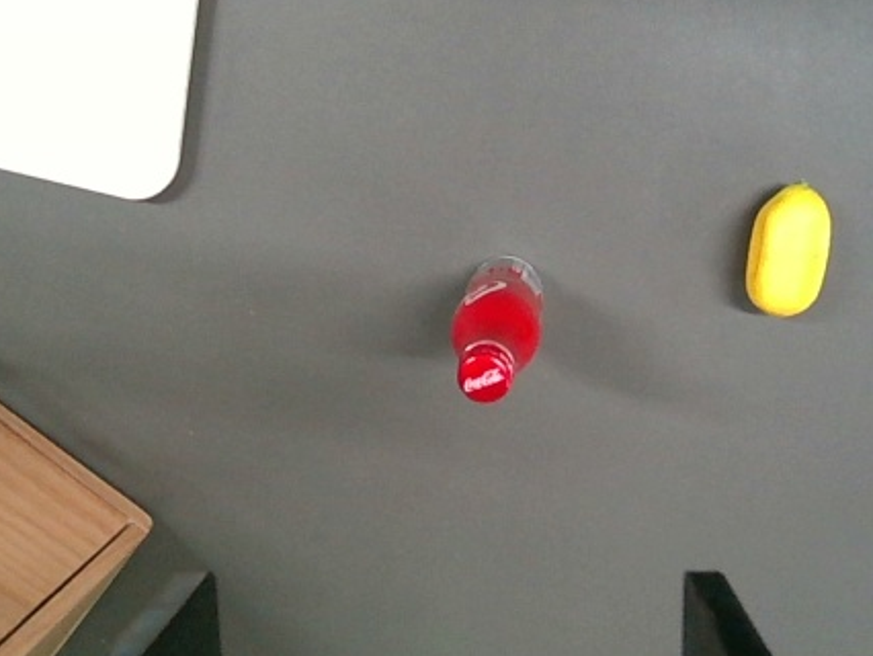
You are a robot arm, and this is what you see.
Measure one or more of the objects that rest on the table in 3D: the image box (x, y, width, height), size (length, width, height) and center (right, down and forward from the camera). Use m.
1. red soda bottle: [451, 256, 92, 148]; [0.048, 0.044, 0.181]; [0.039, -0.011, 0.472] m

